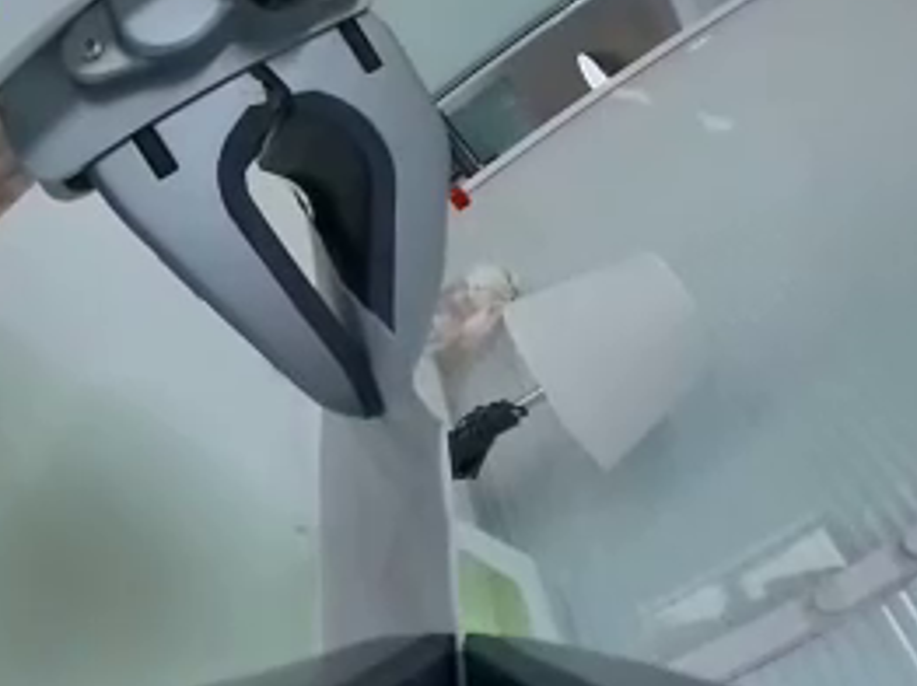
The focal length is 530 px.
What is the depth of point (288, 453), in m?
0.351
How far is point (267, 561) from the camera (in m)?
0.290
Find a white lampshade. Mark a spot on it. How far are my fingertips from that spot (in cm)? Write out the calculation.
Where the fingertips would meet: at (424, 627), depth ≈ 10.7 cm
White lampshade: at (610, 344), depth ≈ 41.8 cm
Forward = object depth - fingertip depth = 41.8 - 10.7 = 31.1 cm
Right of the fingertips ≈ 13.1 cm
Down from the fingertips ≈ -8.1 cm
Distance = sqrt(forward^2 + right^2 + down^2) = sqrt(31.1^2 + 13.1^2 + (-8.1)^2) = 34.7 cm
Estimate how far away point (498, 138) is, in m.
1.673
